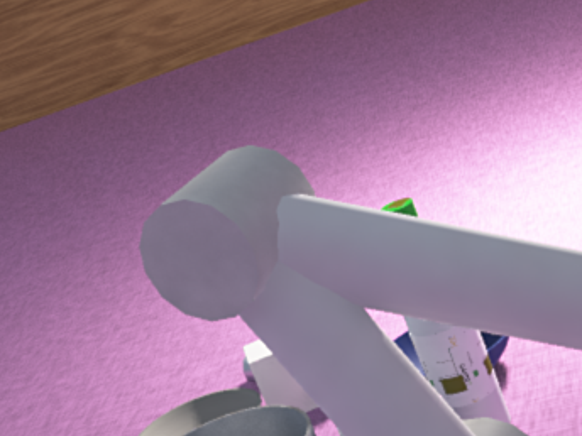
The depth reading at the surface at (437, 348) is 4.0 feet.
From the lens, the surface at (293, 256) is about 2.5 feet away.
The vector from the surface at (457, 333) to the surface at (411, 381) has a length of 1.4 feet.
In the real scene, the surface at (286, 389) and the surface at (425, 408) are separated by 2.2 feet, point to point.
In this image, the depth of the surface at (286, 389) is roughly 4.7 feet.
